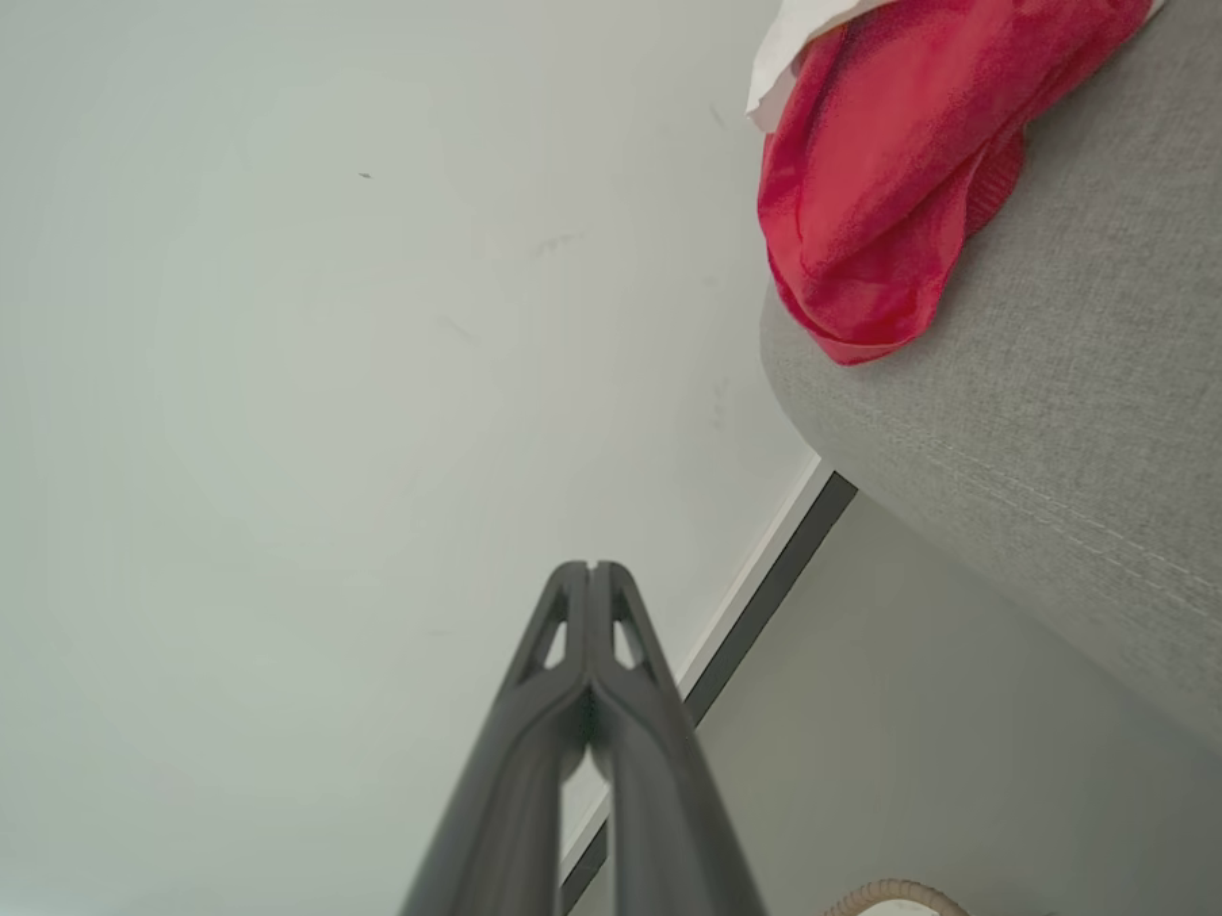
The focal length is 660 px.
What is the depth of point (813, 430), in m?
0.37
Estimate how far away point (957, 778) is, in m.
0.55
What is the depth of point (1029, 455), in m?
0.21
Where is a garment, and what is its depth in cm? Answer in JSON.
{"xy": [929, 79], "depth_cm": 19.5}
